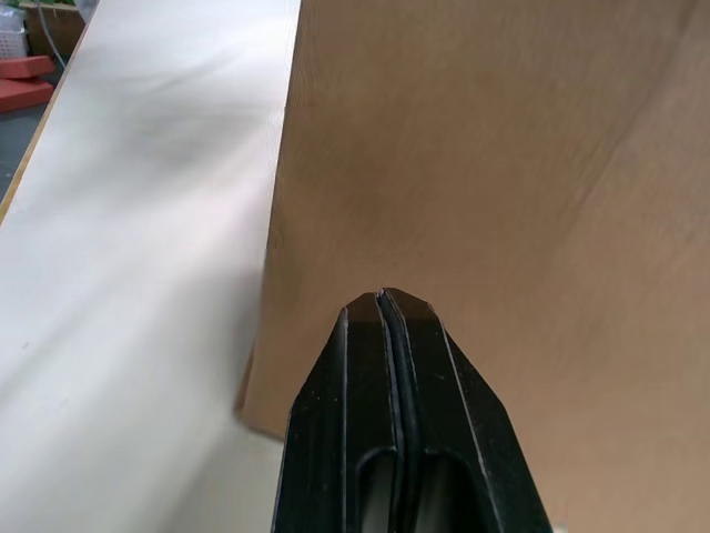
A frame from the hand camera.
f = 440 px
Hey, which is nearer the camera, the surface at column 181, row 170 or the surface at column 551, row 330? -> The surface at column 551, row 330
How far does the surface at column 599, row 138 lie from the point of view of this shot? Roughly is fine. -> 3 in
Of the surface at column 368, row 322 and the surface at column 123, row 359, which is a longer way from the camera? -> The surface at column 123, row 359
Compute the depth of the surface at column 424, row 78 in camera coordinates. Roughly is fine. -> 3 in
